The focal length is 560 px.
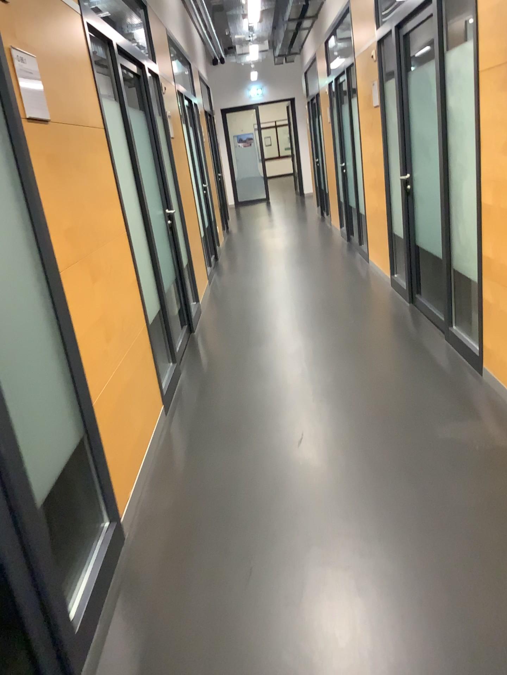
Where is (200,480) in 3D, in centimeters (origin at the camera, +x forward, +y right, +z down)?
(256, -24, 68)

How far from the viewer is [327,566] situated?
6.32 ft

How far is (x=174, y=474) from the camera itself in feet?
8.61

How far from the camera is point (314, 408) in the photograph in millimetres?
3098

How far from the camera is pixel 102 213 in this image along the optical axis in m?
2.47

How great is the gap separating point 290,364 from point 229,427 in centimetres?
89

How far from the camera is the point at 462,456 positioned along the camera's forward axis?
8.11 feet

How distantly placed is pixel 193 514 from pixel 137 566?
1.10 feet

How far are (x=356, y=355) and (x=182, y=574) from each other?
212cm

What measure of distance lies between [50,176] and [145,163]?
160 cm

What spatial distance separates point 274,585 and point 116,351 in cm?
115

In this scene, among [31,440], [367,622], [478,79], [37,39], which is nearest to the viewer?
[31,440]

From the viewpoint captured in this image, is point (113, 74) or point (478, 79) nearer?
point (478, 79)

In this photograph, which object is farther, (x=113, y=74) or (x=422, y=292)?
(x=422, y=292)

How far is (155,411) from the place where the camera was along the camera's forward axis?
10.0 feet

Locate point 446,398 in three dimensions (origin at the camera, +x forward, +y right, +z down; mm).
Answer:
(3018, 1042, 366)

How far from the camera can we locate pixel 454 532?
200 cm

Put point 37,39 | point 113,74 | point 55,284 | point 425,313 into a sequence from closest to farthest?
point 55,284, point 37,39, point 113,74, point 425,313

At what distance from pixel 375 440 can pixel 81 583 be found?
1459 millimetres

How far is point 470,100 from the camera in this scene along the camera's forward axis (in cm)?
278

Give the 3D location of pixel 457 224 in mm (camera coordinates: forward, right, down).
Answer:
(3252, 1184, -615)

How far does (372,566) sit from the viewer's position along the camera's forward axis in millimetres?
1897
